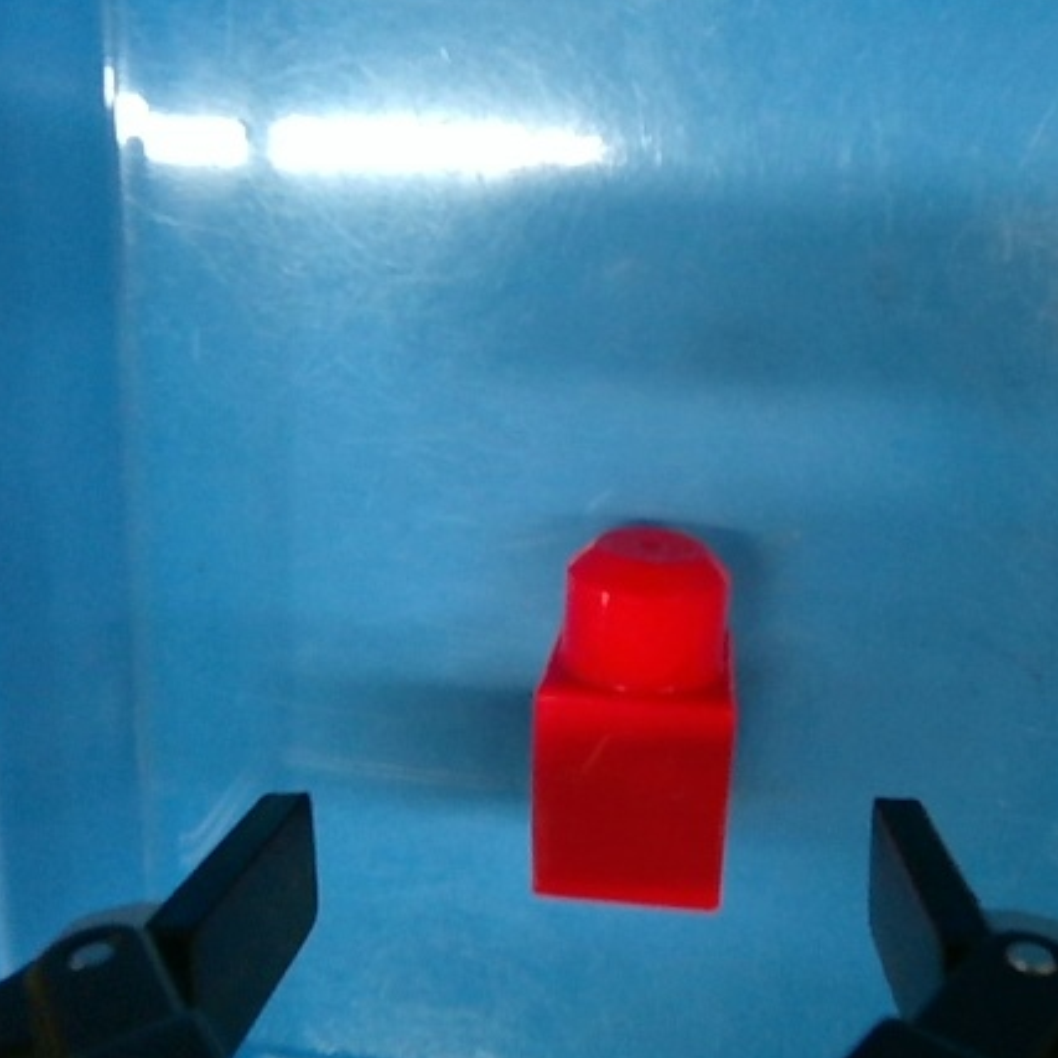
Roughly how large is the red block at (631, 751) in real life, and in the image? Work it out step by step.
True span ≈ 6.1 cm
Edge pixels: (619, 900), (650, 529)
Span in pixels = √((650 − 619)² + (900 − 529)²) = 372 px
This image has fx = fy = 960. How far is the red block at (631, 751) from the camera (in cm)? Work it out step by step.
Distance = focal length × true span / span in pixels = 960 × 6.1 / 372 = 15.7 cm
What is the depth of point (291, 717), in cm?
18.5
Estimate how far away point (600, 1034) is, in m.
0.20
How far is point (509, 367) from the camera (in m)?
0.17
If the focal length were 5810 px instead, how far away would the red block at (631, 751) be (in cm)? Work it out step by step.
Distance = focal length × true span / span in pixels = 5810 × 6.1 / 372 = 95.3 cm
